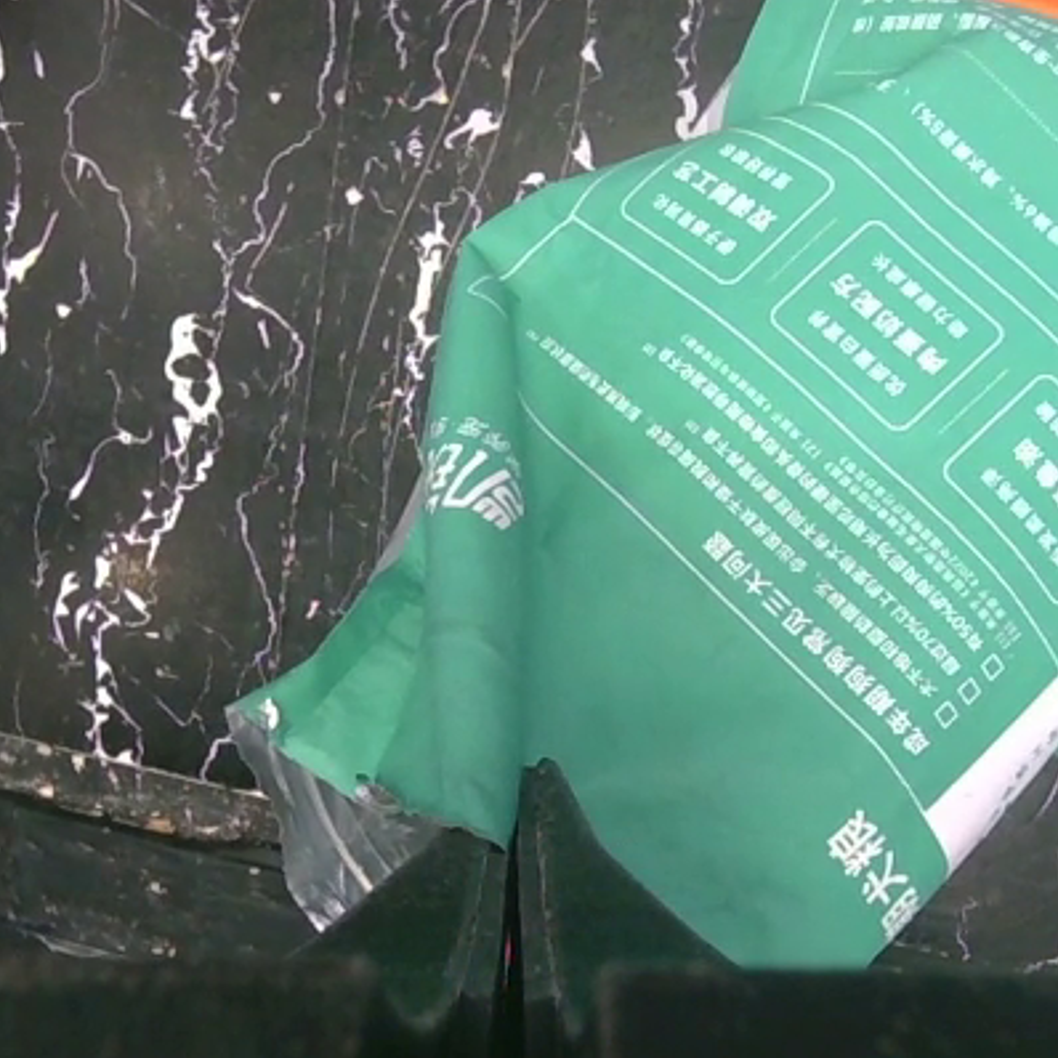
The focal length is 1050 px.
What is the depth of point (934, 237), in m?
0.186
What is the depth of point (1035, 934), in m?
0.416
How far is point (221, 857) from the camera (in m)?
0.485
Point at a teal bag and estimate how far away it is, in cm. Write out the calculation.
Pixel: (830, 463)
Edges: (545, 190), (995, 819)
Span in pixels = √((995 - 545)² + (819 - 190)²) = 773 px
Actual span ≈ 13.9 cm
Distance from the camera = focal length · actual span / span in pixels = 1050 · 13.9 / 773 = 18.9 cm
